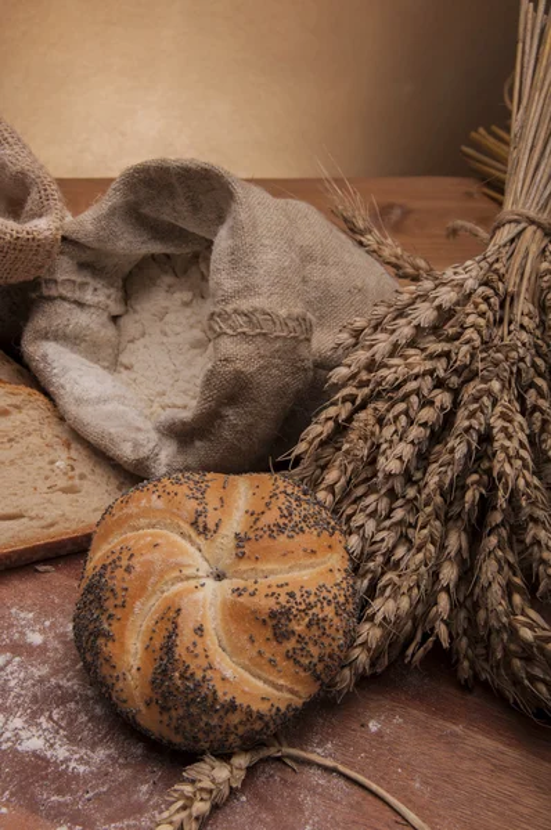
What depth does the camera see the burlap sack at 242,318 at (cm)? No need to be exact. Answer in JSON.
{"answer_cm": 52}
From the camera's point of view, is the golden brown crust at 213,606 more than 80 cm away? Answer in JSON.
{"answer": false}
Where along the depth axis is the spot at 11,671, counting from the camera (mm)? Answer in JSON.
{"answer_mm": 472}
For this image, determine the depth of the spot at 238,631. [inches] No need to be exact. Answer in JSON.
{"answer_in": 17}
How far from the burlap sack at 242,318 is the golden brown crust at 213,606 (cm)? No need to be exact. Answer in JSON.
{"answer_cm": 13}
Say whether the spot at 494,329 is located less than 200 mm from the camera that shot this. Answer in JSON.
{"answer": false}
